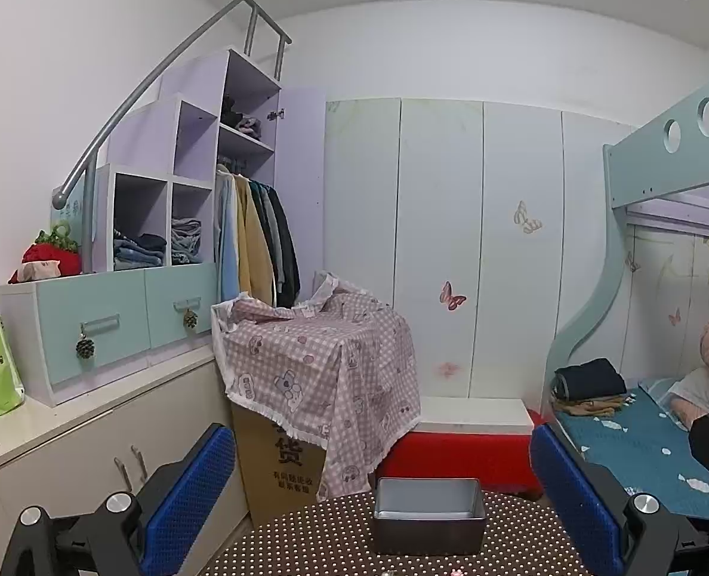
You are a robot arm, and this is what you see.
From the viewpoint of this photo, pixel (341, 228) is 179 centimetres away.
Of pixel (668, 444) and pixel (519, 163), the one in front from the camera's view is pixel (668, 444).
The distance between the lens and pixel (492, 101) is 156 centimetres.
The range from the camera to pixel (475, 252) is 165 centimetres.
